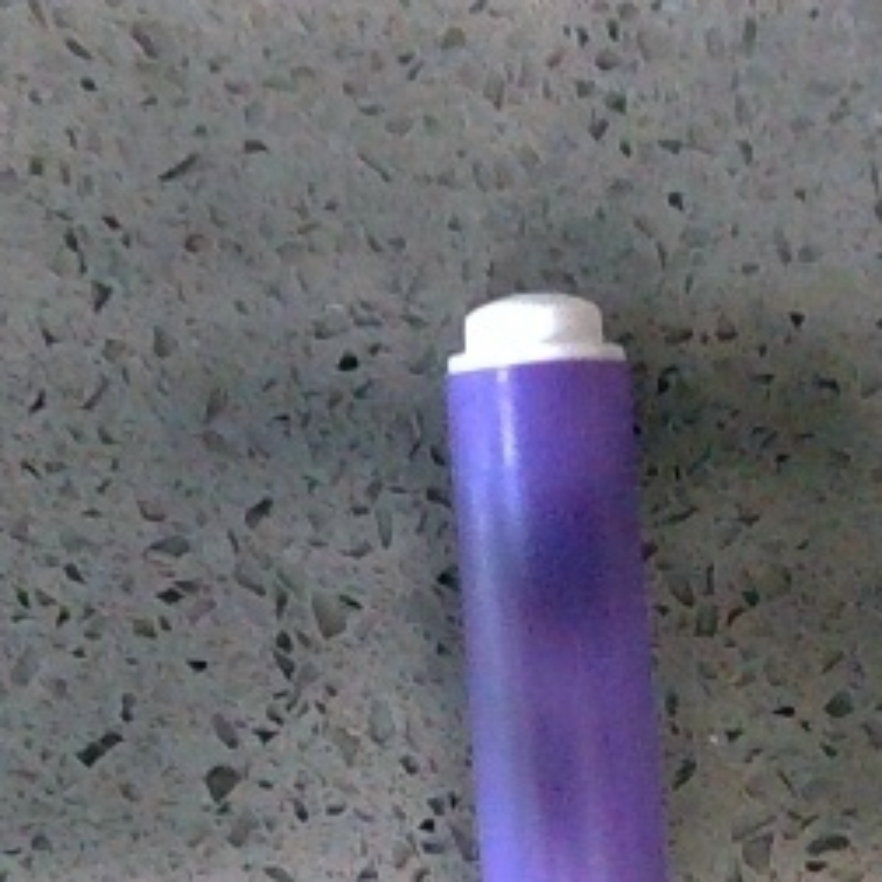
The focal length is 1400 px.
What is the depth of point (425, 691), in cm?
12.5
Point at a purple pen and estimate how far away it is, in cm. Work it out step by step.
Location: (568, 771)
Edge pixels: (469, 716), (651, 703)
Apparent size = √((651 − 469)² + (716 − 703)²) = 182 px
Actual size ≈ 1.5 cm
Distance = focal length × actual size / apparent size = 1400 × 1.5 / 182 = 11.5 cm
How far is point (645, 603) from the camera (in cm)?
11.9
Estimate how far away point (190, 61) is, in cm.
13.3
